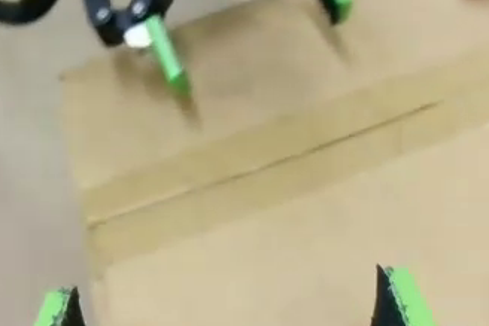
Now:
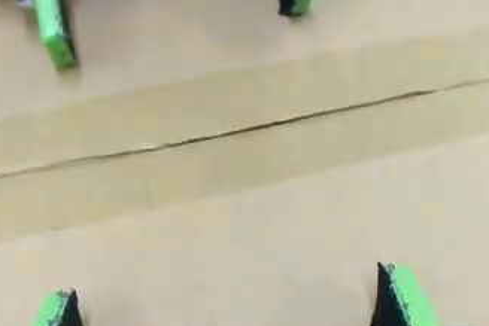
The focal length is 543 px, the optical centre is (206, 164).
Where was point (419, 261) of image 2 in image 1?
[446, 217]
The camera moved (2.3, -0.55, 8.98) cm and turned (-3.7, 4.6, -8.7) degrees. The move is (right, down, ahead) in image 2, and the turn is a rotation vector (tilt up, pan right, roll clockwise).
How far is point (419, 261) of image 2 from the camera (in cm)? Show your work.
In image 1: (446, 217)
Lens distortion: too large to triangulate
Depth by eye ≈ 15.9 cm
